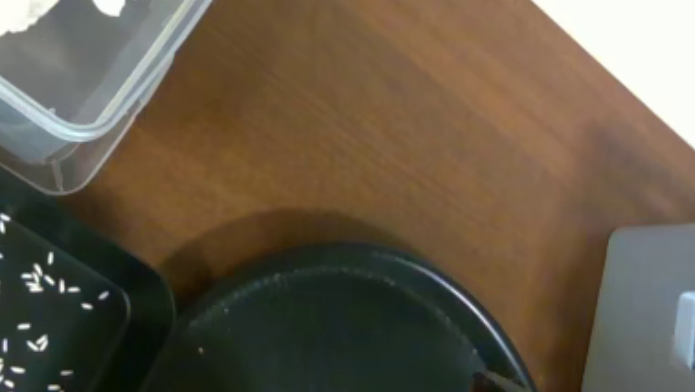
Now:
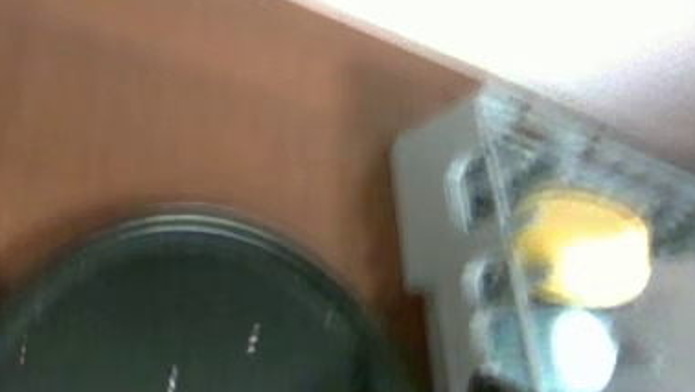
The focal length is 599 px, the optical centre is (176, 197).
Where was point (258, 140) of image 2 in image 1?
[481, 191]
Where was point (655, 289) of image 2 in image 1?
out of view
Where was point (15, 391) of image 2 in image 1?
[187, 388]
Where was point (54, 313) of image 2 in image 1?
[242, 318]
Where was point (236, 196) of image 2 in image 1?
[443, 245]
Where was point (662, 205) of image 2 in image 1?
out of view
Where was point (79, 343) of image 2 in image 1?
[258, 357]
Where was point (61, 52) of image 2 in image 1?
[318, 32]
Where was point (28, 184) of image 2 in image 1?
[251, 170]
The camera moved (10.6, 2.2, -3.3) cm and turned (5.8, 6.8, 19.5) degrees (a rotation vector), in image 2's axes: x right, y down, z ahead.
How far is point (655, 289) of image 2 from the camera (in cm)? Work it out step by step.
Match in image 1: out of view, so can't triangulate
Depth ≈ 54.4 cm
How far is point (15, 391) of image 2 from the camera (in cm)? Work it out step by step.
Match in image 1: (187, 388)
Lens distortion: small
With the camera's turn undone = (187, 388) rotated by (-5.8, -6.8, -19.5) degrees = (192, 453)
Shift in x = 192 - 15 = 177 px
Pixels from centre = 192 - 176 = 16 px
Depth = (focal length * move right - pixels from centre * move ahead) / shift = (599 * 10.6 - 16 * (-3.3)) / 177 = (6349.4 - (-52.8)) / 177 = 6402.2 / 177 = 36.2 cm
